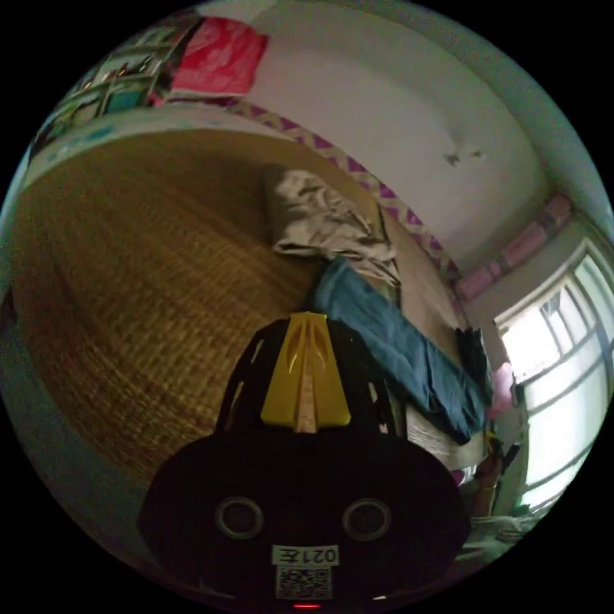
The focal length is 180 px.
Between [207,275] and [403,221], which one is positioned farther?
[403,221]

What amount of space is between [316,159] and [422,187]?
42.47 inches

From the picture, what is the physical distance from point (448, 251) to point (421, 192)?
29.15 inches

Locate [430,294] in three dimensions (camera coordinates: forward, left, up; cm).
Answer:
(84.5, -64.3, 9.3)

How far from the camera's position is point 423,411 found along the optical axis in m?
0.34

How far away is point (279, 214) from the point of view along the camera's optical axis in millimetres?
326

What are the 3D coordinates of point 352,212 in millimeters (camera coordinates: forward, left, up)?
(523, -137, 318)

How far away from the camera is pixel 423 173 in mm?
1216

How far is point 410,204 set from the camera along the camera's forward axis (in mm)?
1473

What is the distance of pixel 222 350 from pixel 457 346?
1.10m

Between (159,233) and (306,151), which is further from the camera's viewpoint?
(306,151)

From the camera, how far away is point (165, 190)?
23.7cm

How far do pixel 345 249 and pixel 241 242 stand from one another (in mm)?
216

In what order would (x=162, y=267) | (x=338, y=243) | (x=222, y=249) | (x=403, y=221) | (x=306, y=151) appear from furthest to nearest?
(x=403, y=221), (x=306, y=151), (x=338, y=243), (x=222, y=249), (x=162, y=267)

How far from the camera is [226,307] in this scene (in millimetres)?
216

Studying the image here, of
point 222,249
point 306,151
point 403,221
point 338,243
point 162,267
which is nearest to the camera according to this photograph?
point 162,267

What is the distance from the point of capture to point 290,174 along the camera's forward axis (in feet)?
1.34

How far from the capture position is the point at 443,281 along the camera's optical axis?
150.4 centimetres

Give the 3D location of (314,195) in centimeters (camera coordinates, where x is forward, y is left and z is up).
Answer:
(45.3, -1.4, 33.0)

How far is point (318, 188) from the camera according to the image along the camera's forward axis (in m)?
0.48

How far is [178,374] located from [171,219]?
244mm

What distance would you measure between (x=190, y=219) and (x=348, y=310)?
326 millimetres

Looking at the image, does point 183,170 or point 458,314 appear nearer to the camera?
point 183,170
